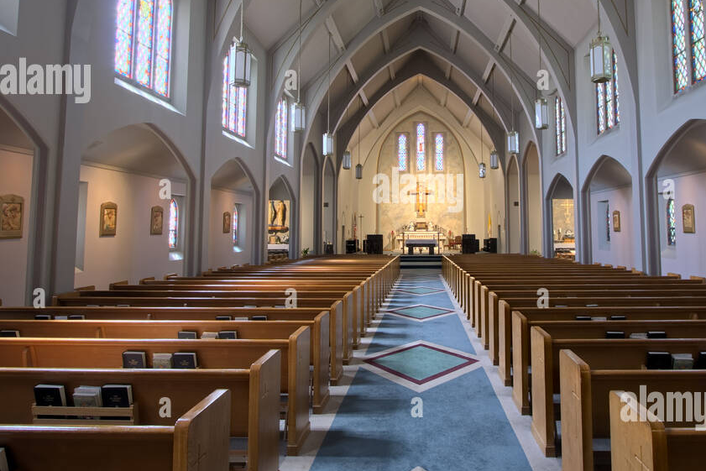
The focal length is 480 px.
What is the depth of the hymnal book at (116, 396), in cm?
225.2
